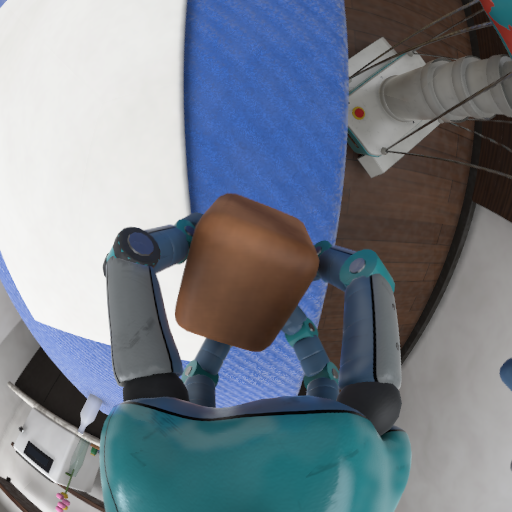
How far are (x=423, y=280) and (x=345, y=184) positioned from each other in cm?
84.7

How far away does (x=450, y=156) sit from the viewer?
79.6 cm

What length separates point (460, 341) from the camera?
0.910m

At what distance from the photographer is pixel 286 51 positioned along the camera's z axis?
6.87 inches

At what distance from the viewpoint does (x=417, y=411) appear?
113.1 cm

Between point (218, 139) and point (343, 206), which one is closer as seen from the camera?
point (218, 139)

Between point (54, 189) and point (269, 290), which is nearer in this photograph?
point (269, 290)

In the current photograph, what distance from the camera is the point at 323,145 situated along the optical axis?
226 millimetres

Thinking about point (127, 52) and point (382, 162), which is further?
point (382, 162)

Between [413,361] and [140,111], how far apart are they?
2075mm

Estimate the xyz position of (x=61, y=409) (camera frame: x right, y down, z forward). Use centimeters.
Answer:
(-167.1, 131.9, 110.8)

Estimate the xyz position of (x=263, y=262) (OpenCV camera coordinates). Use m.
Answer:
(0.002, 0.002, 0.070)

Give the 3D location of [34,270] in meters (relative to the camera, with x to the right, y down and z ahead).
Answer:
(-0.495, 0.032, 0.335)

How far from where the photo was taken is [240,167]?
24.6 centimetres

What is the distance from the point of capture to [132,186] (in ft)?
0.806

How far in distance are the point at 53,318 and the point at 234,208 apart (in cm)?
64.3

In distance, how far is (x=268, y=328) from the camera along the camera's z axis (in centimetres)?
8.3

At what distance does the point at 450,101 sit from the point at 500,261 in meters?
0.969

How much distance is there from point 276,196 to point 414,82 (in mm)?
544

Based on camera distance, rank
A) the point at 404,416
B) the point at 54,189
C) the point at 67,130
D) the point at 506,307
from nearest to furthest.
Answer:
the point at 67,130 < the point at 54,189 < the point at 506,307 < the point at 404,416

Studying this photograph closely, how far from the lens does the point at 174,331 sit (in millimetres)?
367

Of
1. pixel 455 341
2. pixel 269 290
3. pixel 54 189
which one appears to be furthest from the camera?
pixel 455 341

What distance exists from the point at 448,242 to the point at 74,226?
1639mm
